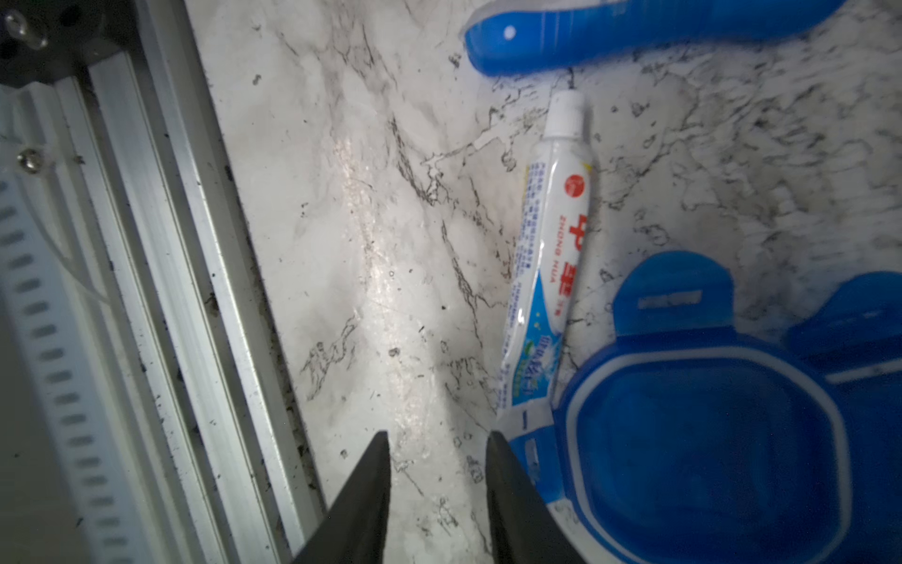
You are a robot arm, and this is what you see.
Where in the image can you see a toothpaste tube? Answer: (551, 254)
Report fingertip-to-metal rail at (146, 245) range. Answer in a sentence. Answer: Distance is 15.4 cm.
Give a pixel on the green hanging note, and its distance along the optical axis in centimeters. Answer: The camera can't see the green hanging note from here.
